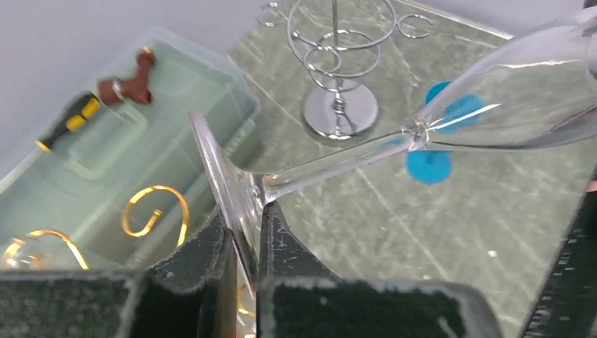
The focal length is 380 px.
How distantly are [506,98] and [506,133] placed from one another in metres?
0.01

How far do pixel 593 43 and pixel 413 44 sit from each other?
0.69m

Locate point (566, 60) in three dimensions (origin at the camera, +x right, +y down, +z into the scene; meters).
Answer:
(0.102, -0.042, 0.150)

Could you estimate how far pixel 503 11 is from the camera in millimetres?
797

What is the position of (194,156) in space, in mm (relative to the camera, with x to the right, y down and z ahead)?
(-150, -18, 532)

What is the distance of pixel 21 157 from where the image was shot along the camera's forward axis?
47.6 cm

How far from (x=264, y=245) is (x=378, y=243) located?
0.54m

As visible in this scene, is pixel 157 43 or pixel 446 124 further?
pixel 157 43

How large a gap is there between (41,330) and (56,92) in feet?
2.07

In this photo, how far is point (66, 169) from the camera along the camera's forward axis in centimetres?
46.8

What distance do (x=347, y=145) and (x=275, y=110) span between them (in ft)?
0.53

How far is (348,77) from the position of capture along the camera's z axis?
76.9 cm

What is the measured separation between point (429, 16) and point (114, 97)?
0.67 metres

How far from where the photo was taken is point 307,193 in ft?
2.15

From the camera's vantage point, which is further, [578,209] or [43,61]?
[578,209]

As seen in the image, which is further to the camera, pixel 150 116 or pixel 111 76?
pixel 111 76

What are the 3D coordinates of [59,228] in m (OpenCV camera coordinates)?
(-0.287, 0.072, 0.429)

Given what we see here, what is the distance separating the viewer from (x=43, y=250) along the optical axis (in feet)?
0.93

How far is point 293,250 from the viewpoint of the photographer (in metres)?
0.09

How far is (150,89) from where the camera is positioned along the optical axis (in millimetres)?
514

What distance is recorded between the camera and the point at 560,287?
1.831 feet

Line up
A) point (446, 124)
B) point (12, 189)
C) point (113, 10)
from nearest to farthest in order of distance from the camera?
1. point (446, 124)
2. point (12, 189)
3. point (113, 10)

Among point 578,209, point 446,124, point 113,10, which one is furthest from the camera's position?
point 578,209
